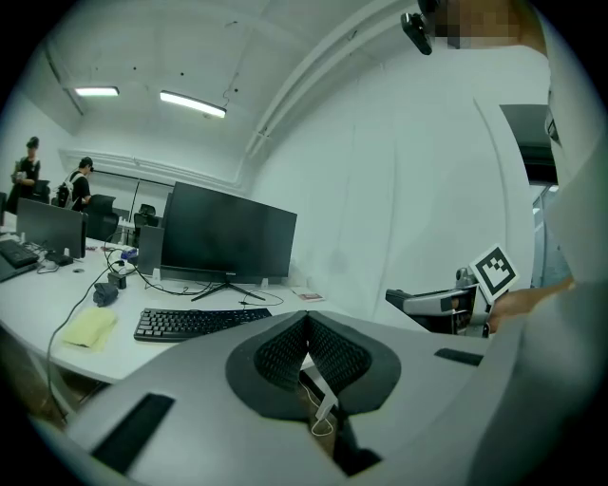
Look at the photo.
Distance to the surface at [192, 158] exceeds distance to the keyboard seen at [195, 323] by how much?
approximately 198.3 cm

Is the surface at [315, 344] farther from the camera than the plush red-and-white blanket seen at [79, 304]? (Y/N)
plush red-and-white blanket not found

